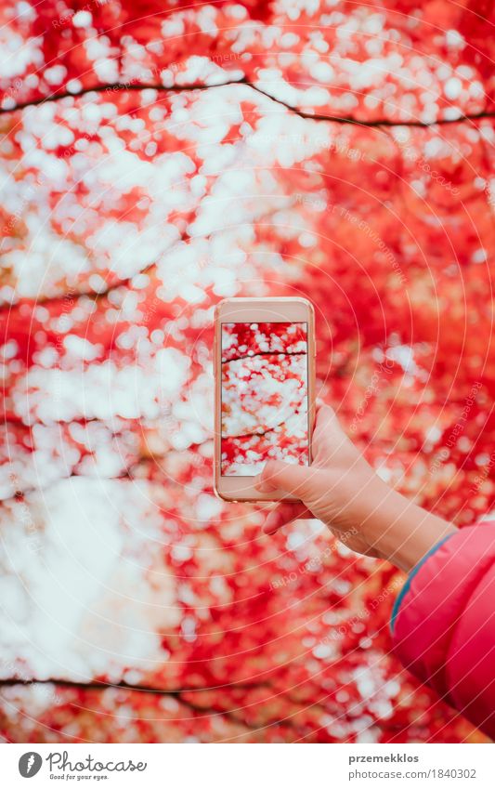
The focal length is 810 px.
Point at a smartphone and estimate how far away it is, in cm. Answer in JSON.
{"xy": [262, 389], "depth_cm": 55.7}
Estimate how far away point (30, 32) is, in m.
0.580
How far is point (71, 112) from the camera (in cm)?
58.1
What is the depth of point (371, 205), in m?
0.581
